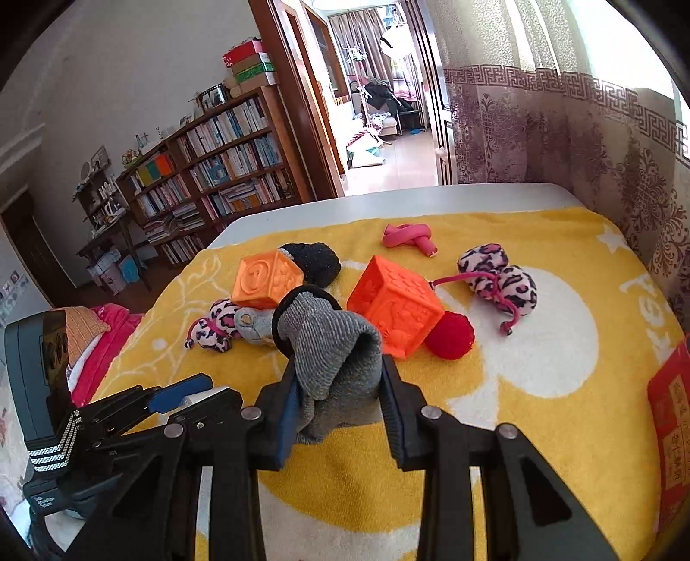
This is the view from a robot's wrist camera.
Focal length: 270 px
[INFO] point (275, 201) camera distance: 1.66 metres.
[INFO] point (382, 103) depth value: 3.49 metres.
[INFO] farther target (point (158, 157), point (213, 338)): Point (158, 157).
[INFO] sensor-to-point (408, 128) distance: 3.72 metres.
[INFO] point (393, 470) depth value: 0.14 metres.
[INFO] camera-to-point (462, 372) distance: 0.19 metres.
